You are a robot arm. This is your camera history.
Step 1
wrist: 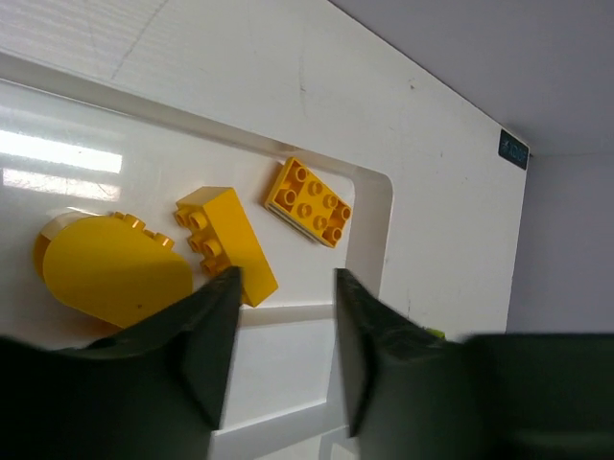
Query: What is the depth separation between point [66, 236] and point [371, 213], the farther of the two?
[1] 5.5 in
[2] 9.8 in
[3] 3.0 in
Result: [1] 5.5 in
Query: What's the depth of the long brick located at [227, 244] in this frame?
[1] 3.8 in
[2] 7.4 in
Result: [2] 7.4 in
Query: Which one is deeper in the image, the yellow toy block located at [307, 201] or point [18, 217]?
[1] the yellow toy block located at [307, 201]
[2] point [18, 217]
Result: [1] the yellow toy block located at [307, 201]
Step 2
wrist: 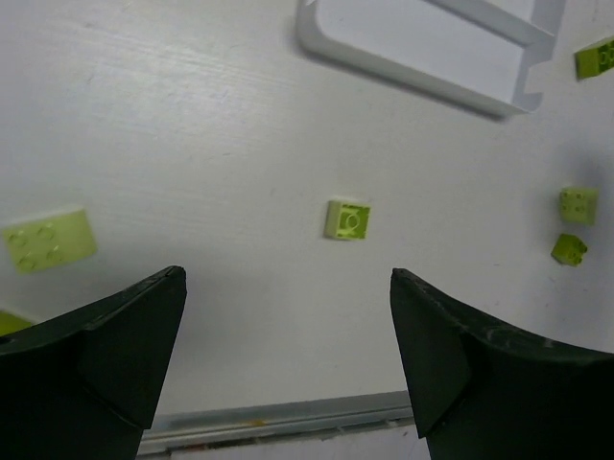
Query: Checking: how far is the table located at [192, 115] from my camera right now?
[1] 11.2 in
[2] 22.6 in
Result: [1] 11.2 in
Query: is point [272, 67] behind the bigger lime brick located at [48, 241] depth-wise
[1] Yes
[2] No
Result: [1] Yes
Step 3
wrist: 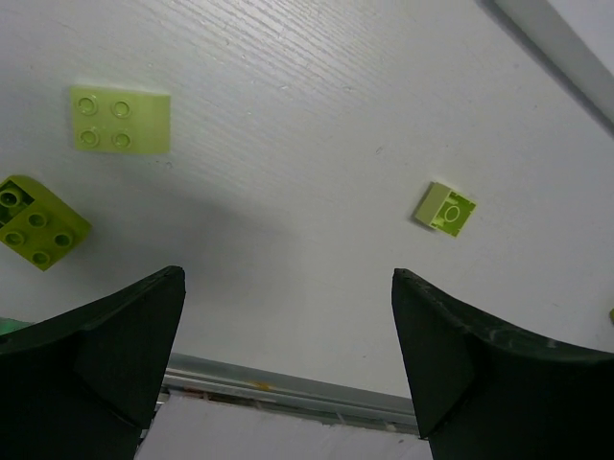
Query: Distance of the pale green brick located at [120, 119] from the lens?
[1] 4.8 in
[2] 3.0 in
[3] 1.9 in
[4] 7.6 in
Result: [4] 7.6 in
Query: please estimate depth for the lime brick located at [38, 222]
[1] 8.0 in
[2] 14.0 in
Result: [1] 8.0 in
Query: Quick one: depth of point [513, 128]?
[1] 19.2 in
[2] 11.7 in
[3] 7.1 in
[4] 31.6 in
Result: [2] 11.7 in
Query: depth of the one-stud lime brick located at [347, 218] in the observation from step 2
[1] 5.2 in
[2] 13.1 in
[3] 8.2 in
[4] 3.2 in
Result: [2] 13.1 in
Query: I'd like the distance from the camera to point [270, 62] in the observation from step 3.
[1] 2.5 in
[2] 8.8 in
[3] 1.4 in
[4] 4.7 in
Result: [2] 8.8 in
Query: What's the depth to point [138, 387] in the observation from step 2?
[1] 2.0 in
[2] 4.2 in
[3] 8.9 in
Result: [2] 4.2 in
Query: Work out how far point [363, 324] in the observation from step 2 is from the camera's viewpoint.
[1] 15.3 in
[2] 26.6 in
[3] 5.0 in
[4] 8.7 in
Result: [1] 15.3 in
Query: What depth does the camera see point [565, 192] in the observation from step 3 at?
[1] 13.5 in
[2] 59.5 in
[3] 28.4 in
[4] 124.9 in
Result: [1] 13.5 in
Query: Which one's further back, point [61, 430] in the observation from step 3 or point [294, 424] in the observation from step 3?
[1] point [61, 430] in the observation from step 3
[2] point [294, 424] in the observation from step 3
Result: [2] point [294, 424] in the observation from step 3
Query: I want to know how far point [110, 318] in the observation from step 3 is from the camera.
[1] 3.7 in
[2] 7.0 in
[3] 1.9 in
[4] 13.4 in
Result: [1] 3.7 in
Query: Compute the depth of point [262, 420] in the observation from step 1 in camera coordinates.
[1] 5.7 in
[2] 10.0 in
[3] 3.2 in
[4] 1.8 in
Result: [2] 10.0 in
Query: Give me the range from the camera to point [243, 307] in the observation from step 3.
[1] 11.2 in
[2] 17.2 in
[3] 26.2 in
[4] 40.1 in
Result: [1] 11.2 in
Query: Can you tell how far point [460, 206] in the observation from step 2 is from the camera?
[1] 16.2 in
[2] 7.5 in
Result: [1] 16.2 in
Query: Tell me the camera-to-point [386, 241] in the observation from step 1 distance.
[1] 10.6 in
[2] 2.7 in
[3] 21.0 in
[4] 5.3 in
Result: [1] 10.6 in
